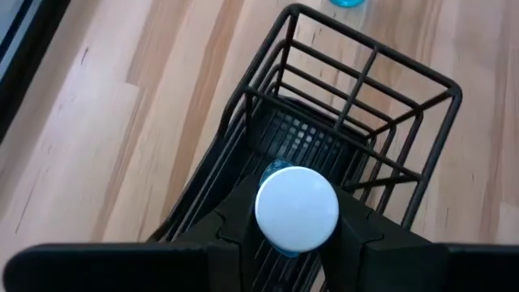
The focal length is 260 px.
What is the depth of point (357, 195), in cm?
17.9
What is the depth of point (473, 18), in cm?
20.7
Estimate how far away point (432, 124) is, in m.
0.19
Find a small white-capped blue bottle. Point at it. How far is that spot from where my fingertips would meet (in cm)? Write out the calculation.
Where the fingertips would meet: at (285, 194), depth ≈ 11.0 cm
Small white-capped blue bottle: at (296, 209), depth ≈ 7.1 cm
Ahead = object depth - fingertip depth = 7.1 - 11.0 = -3.9 cm
Right of the fingertips ≈ -0.1 cm
Down from the fingertips ≈ -0.3 cm
Straight-line distance = √(ahead² + right² + down²) = √((-3.9)² + (-0.1)² + (-0.3)²) = 3.9 cm
